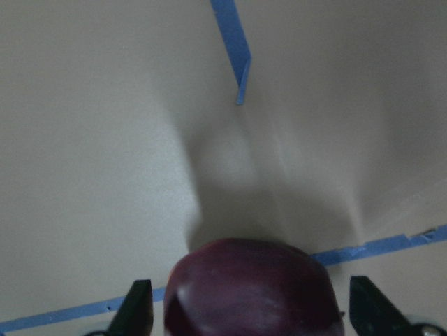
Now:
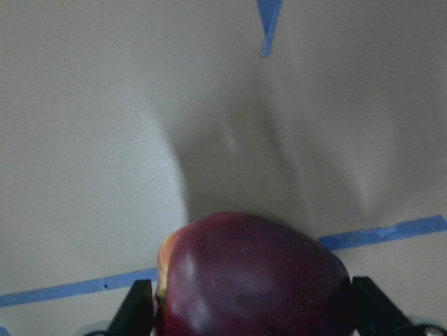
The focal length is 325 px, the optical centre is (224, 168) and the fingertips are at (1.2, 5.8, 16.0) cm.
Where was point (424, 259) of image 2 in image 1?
[394, 274]
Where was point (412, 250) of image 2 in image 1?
[382, 266]
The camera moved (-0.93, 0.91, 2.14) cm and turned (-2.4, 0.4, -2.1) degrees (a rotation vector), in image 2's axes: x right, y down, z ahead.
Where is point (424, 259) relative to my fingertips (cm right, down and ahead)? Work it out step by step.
Match in image 1: (394, 274)
Lens distortion: small
Corrected for the turn = (394, 274) rotated by (2.4, -0.4, 2.1) degrees = (385, 265)
Parallax in x = 385 − 424 = -39 px
Pixels from centre = 385 − 224 = 161 px
Depth = (focal length × move right − pixels from centre × move ahead) / parallax = (325 × (-0.93) − 161 × 2.14) / (-39) = (-302.25 − 344.54) / (-39) = -646.79 / (-39) = 16.6 cm
Right of the camera = (x − centre x) × depth / focal length = (424 − 224) × 16.6 / 325 = 10.2 cm
Down from the camera = (y − centre y) × depth / focal length = (259 − 168) × 16.6 / 325 = 4.6 cm
Offset = (right, down, depth) − fingertips = (10.2, 4.6, 16.6) − (1.2, 5.8, 16.0) = (9.0, -1.2, 0.6) cm
Between the fingers? no
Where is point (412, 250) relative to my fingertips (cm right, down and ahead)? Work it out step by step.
Match in image 1: (382, 266)
Lens distortion: small
Corrected for the turn = (382, 266) rotated by (2.4, -0.4, 2.1) degrees = (374, 257)
Parallax in x = 374 − 412 = -38 px
Pixels from centre = 374 − 224 = 150 px
Depth = (focal length × move right − pixels from centre × move ahead) / parallax = (325 × (-0.93) − 150 × 2.14) / (-38) = (-302.25 − 321) / (-38) = -623.25 / (-38) = 16.4 cm
Right of the camera = (x − centre x) × depth / focal length = (412 − 224) × 16.4 / 325 = 9.5 cm
Down from the camera = (y − centre y) × depth / focal length = (250 − 168) × 16.4 / 325 = 4.1 cm
Offset = (right, down, depth) − fingertips = (9.5, 4.1, 16.4) − (1.2, 5.8, 16.0) = (8.3, -1.7, 0.4) cm
Between the fingers? no
